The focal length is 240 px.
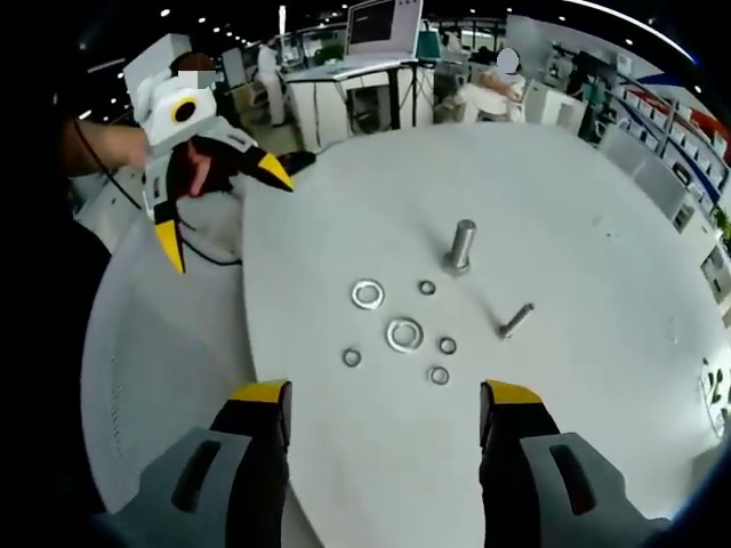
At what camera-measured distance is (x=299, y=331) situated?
0.236 meters

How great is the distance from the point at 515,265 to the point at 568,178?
1.216 feet

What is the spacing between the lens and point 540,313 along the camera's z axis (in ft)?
0.740

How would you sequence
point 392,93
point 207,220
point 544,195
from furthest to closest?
point 207,220 → point 392,93 → point 544,195

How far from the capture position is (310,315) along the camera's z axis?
0.808ft

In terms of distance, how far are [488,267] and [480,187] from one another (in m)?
0.173

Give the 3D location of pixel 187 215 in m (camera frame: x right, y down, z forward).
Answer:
(-0.761, -0.254, 0.742)

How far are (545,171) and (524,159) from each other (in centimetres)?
5.8

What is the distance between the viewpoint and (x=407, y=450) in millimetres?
165

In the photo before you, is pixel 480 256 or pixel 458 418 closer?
pixel 458 418

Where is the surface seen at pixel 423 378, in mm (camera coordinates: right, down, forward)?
(43, 90, 202)

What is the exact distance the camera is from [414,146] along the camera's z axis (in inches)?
17.95

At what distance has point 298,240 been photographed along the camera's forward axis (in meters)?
0.312

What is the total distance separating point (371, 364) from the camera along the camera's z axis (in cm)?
21.3

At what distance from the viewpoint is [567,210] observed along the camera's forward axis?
0.326 meters

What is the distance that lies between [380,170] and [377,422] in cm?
38.2

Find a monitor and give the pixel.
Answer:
(386, 24)

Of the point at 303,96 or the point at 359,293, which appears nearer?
the point at 359,293
